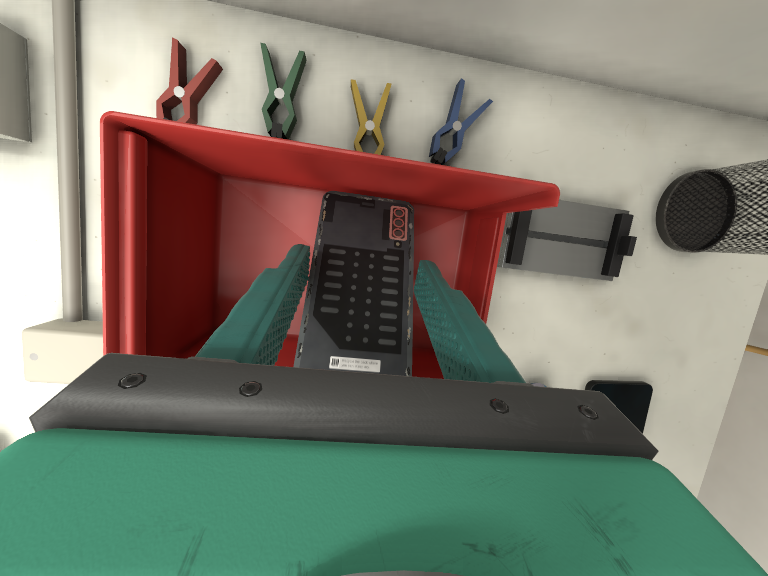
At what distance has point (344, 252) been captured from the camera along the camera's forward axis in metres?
0.22

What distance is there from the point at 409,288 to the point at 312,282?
6.6 centimetres

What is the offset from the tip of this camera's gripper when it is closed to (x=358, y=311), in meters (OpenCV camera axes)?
(-0.003, 0.028, -0.004)

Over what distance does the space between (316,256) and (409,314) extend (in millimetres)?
76

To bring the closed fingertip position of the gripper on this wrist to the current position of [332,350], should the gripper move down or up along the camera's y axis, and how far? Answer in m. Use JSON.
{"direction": "down", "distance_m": 0.051}

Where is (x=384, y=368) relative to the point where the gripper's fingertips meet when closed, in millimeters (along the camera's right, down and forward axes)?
(14, 62, -17)

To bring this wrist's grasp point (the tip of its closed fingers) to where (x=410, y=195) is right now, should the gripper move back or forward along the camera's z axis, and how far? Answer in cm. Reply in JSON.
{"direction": "forward", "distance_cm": 4.2}

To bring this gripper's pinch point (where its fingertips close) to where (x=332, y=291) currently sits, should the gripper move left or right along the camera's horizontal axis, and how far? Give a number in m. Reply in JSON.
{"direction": "left", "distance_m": 0.021}

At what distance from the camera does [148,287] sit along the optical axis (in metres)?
0.19

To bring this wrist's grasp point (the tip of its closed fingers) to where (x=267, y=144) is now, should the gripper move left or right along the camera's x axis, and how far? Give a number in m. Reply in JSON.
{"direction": "left", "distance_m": 0.045}

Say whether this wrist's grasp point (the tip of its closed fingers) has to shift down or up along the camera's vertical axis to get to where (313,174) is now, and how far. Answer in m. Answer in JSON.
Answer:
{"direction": "up", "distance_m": 0.067}

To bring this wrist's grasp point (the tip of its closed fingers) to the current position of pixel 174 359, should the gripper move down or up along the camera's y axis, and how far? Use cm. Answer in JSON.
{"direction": "down", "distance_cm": 2.9}

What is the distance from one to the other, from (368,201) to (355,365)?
127 mm

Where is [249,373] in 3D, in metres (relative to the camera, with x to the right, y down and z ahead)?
(-0.032, 0.020, 0.072)

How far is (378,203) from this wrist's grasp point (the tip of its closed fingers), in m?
0.07

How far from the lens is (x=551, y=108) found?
0.29 metres

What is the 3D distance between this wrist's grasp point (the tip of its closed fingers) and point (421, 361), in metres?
0.11

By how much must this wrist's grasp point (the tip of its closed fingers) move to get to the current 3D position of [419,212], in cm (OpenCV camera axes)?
(4.6, -5.7, 7.9)

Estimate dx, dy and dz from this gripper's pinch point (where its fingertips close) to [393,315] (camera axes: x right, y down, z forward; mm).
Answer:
(20, 31, -2)

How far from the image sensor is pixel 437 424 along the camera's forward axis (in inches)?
2.65
